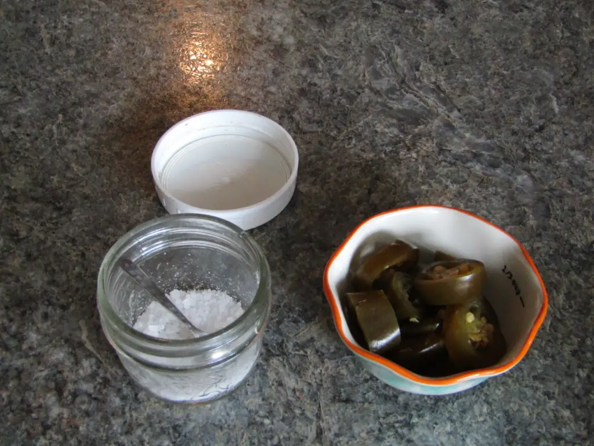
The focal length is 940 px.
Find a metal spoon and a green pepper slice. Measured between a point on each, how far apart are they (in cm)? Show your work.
Metal spoon: pixel (156, 293), depth ≈ 39.6 cm
Green pepper slice: pixel (473, 335), depth ≈ 39.7 cm
Difference across the image ≈ 13.4 cm
Depth difference = 39.7 - 39.6 = 0.1 cm
Distance = √(difference across the image² + depth difference²) = √(13.4² + 0.1²) = 13.4 cm
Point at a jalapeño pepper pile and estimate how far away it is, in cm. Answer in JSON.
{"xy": [424, 312], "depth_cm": 41.3}
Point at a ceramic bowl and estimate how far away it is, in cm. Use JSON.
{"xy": [457, 241], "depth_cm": 43.1}
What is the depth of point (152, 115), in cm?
51.0
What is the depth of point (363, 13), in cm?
57.4
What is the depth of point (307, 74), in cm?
53.7
